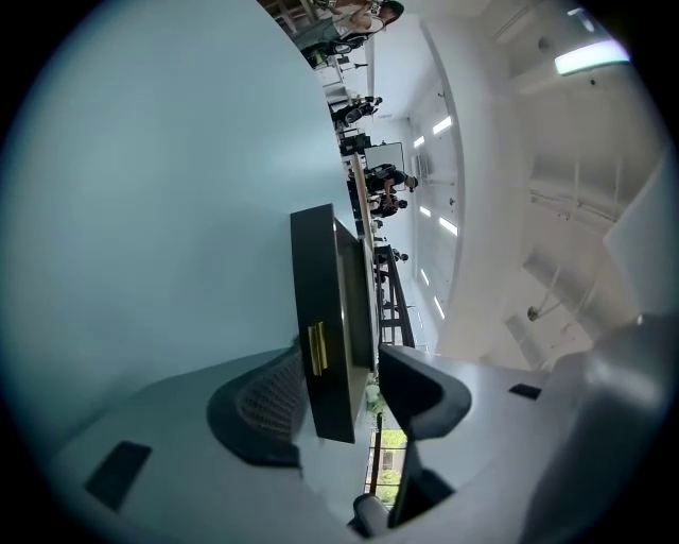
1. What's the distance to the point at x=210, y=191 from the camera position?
Maybe 6.2 centimeters.
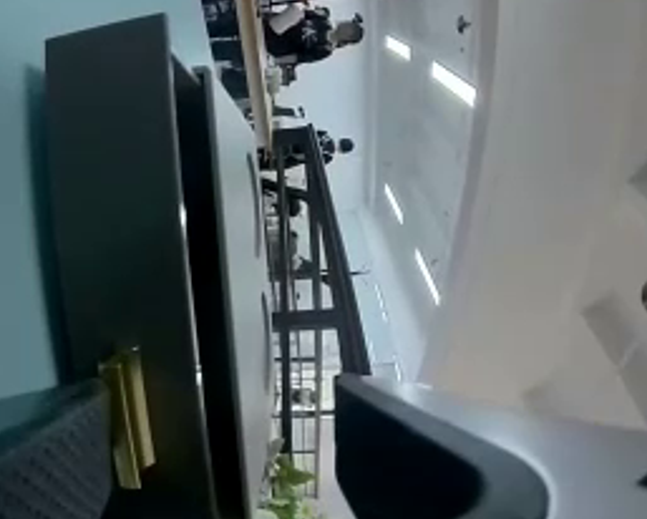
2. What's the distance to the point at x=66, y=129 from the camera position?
Maybe 8.1 centimeters.
